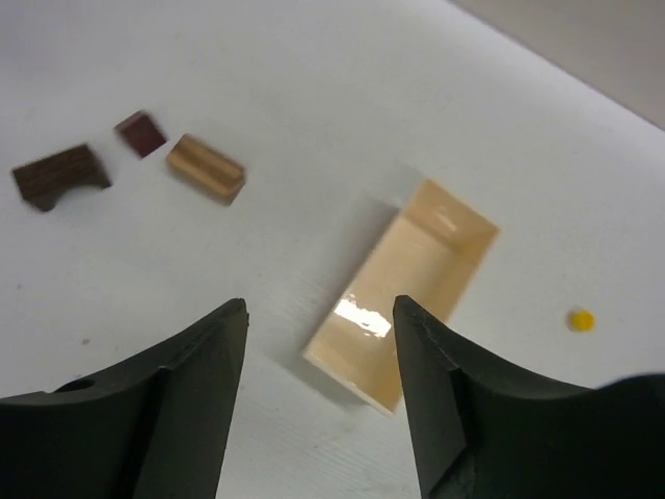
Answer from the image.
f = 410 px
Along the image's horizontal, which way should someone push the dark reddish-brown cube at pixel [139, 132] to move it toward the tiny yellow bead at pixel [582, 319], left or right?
right
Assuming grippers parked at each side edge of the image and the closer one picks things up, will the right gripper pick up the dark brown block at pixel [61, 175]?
no
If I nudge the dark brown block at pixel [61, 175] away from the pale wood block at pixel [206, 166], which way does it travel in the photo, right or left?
left
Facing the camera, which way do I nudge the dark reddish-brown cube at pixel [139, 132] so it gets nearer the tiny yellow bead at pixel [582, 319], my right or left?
left
